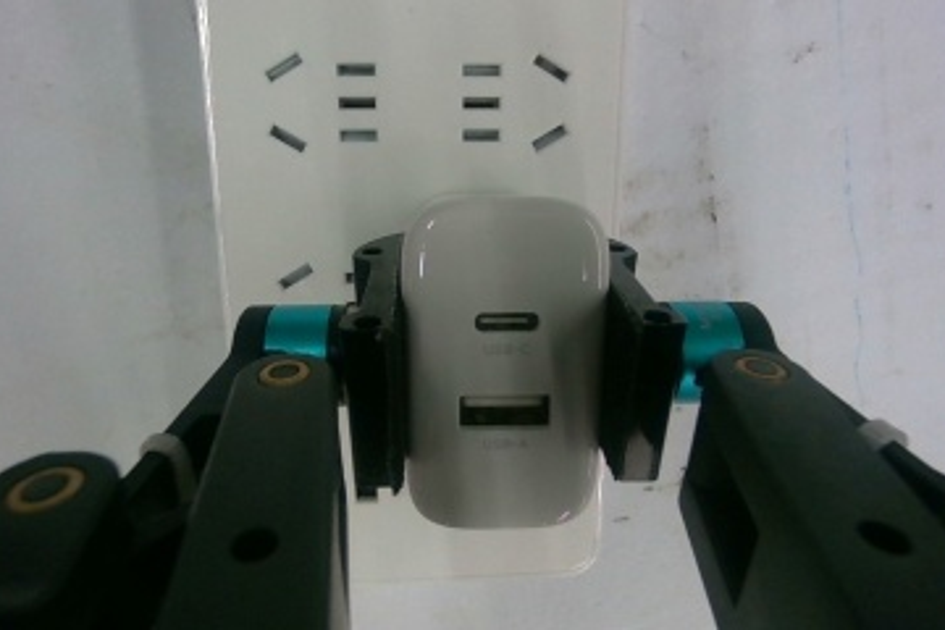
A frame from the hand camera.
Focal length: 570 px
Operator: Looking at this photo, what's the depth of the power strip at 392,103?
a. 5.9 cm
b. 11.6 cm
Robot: b
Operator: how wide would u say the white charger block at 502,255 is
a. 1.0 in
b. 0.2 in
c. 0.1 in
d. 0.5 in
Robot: a
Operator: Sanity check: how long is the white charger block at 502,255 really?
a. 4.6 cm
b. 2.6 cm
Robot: a
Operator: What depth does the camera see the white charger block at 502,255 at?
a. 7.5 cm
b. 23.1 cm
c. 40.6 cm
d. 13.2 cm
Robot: a
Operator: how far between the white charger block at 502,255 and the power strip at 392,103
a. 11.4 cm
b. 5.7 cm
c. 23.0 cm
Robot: b
